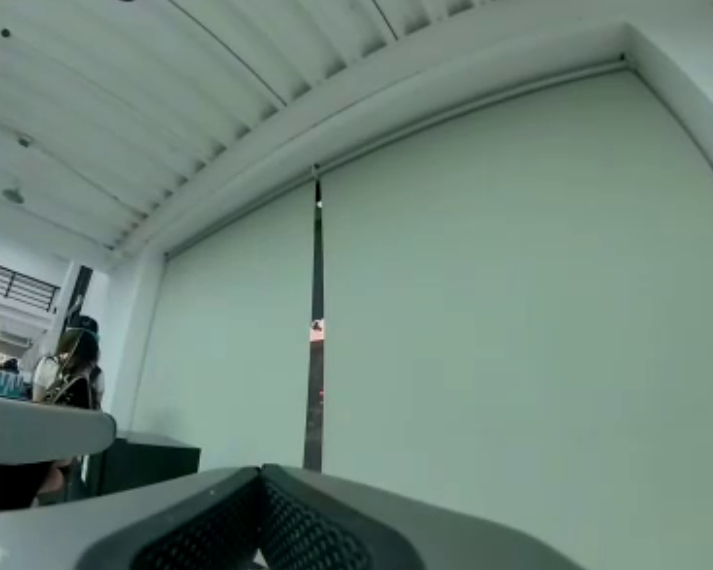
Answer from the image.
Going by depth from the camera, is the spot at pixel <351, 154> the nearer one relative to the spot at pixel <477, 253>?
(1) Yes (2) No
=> 2
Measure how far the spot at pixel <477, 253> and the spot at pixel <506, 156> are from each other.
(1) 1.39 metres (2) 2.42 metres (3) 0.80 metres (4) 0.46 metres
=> 4
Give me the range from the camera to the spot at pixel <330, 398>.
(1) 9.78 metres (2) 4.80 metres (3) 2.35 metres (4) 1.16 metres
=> 4
